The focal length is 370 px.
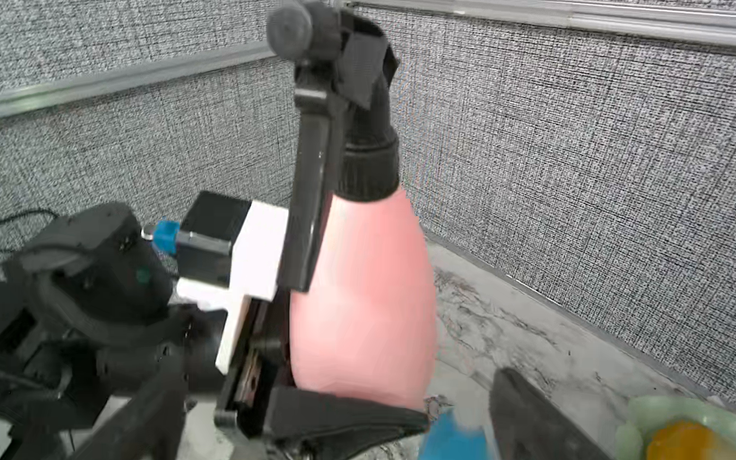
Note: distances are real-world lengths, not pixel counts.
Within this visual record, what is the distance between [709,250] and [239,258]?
646mm

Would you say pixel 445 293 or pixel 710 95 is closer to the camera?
pixel 710 95

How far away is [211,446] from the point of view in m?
0.530

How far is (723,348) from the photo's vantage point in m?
0.586

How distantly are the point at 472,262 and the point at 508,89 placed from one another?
0.345 meters

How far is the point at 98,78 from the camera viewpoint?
1.699 ft

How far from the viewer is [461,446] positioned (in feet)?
1.389

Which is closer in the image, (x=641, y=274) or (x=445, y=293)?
(x=641, y=274)

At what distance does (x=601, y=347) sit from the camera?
66.9cm

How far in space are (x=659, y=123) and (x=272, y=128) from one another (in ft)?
2.252

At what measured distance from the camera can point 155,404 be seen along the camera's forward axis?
0.270 ft

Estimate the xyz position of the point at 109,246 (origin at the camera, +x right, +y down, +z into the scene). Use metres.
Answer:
(-0.139, 0.008, 0.187)

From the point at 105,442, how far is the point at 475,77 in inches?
27.60

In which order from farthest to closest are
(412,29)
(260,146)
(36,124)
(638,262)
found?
1. (260,146)
2. (412,29)
3. (638,262)
4. (36,124)

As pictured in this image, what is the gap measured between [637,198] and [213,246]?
624 mm

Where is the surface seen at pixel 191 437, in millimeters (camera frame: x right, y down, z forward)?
(-254, 274, 539)

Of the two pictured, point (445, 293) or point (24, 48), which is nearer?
point (24, 48)

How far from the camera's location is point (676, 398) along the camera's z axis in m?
0.532

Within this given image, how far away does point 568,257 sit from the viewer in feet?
2.240

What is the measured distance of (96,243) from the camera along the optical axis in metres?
0.185

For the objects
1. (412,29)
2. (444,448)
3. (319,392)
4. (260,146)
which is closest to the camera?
(319,392)

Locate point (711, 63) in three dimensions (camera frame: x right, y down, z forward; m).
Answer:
(0.409, -0.187, 0.449)

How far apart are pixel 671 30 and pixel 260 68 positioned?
2.158 ft
